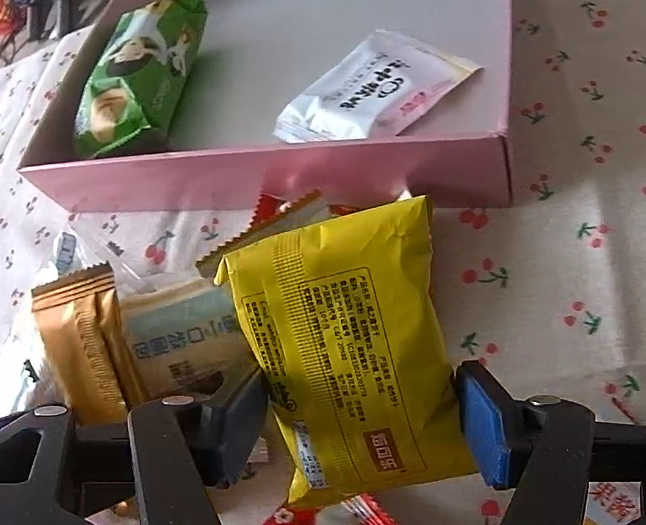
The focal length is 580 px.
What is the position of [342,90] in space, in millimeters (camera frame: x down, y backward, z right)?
(-78, -259, 8)

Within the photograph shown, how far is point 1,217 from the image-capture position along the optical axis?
1.155 feet

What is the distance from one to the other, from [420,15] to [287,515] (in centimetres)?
25.1

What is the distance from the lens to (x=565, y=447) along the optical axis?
0.253ft

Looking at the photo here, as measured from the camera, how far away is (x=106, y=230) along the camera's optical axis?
11.71 inches

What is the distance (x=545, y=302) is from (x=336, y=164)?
9.3 centimetres

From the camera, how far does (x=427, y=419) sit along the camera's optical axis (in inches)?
5.03

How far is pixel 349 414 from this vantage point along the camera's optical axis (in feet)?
0.429

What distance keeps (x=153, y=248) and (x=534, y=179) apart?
0.178 m

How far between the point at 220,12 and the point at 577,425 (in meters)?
0.351

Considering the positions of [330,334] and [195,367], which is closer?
[330,334]

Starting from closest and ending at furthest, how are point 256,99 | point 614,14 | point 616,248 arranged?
1. point 616,248
2. point 614,14
3. point 256,99

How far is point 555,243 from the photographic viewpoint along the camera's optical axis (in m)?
0.207

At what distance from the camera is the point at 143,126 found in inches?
10.98

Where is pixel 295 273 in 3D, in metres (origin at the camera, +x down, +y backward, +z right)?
(0.003, -0.129, -0.006)

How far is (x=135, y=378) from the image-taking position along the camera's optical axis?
7.14 inches

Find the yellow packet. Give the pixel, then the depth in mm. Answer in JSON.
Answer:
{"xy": [353, 352], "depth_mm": 128}

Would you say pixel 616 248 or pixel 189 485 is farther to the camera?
pixel 616 248
